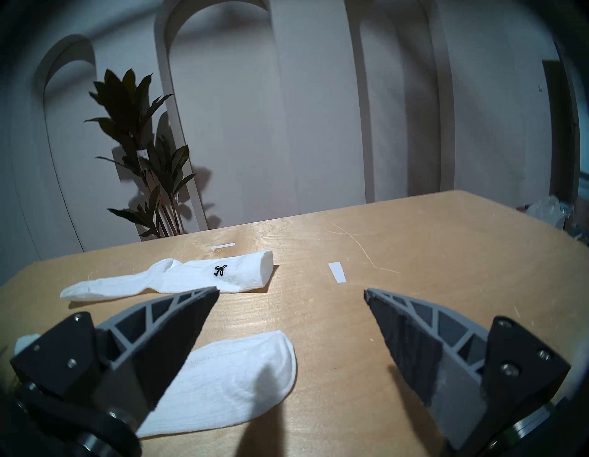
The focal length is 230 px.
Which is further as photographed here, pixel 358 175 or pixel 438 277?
pixel 358 175

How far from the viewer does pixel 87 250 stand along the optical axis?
1821 millimetres

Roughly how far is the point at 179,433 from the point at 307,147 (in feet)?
5.20

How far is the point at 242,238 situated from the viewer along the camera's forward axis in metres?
0.42

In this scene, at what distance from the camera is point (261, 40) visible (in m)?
1.42

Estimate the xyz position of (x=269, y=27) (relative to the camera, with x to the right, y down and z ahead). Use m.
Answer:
(-0.150, -1.423, 1.396)

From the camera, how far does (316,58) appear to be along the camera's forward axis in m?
1.34

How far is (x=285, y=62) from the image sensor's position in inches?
52.54

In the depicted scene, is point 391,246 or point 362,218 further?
point 362,218

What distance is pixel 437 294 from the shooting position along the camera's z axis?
8.02 inches

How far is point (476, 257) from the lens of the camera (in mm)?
241

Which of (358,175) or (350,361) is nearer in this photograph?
(350,361)

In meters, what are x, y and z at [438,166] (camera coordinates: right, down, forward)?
(1.299, -0.536, 1.834)

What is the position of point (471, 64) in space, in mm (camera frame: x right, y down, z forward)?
(1419, -1281, 1373)

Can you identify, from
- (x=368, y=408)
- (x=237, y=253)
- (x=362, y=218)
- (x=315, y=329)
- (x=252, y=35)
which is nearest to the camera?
(x=368, y=408)

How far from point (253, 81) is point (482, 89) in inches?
71.55

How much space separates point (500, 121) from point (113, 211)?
9.949ft

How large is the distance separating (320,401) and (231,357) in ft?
0.26

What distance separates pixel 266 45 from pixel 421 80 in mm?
1233

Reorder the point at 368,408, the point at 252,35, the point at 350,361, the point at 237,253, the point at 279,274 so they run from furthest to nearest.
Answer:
the point at 252,35 → the point at 237,253 → the point at 279,274 → the point at 350,361 → the point at 368,408

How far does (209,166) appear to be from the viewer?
5.597 ft

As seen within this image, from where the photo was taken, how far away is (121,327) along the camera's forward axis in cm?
6.5

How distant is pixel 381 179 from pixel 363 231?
5.458ft
